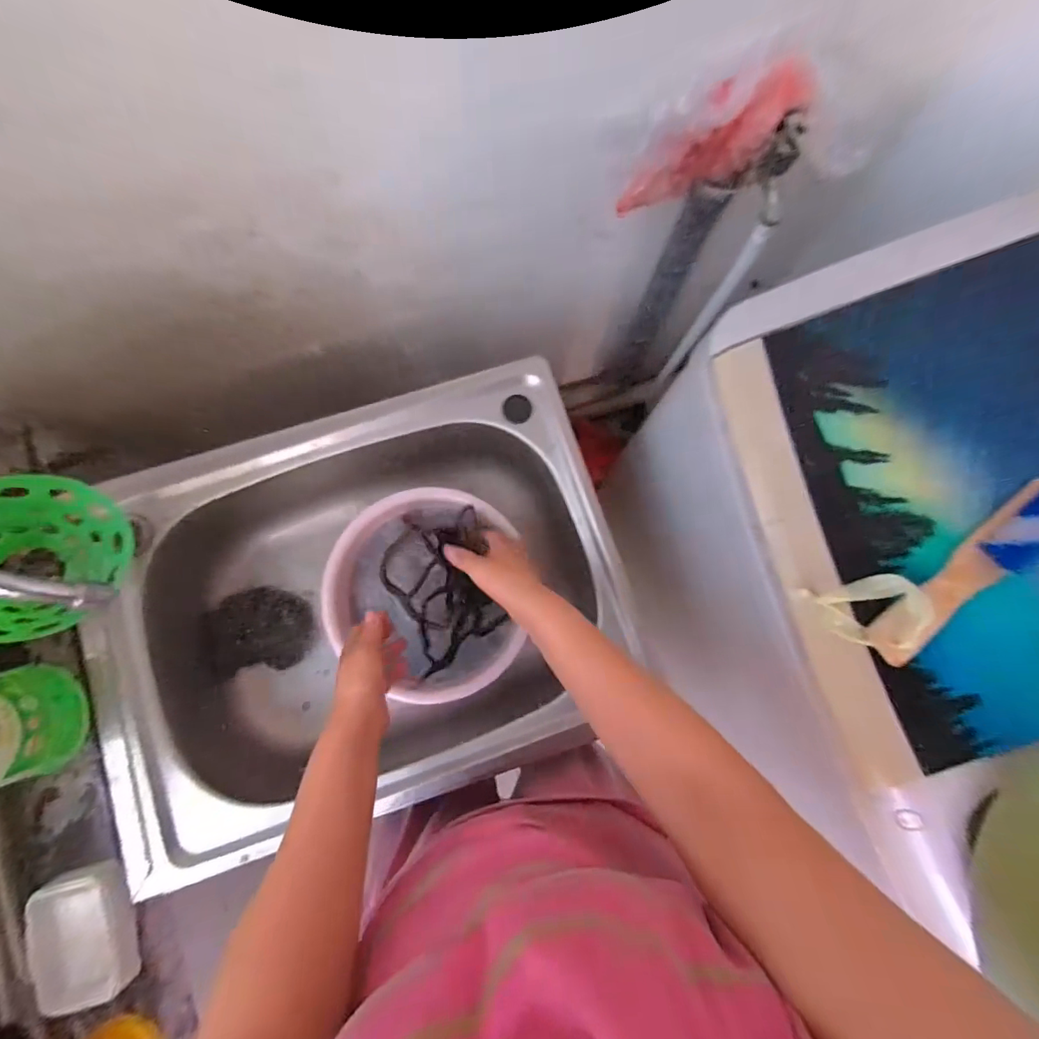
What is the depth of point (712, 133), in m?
0.498
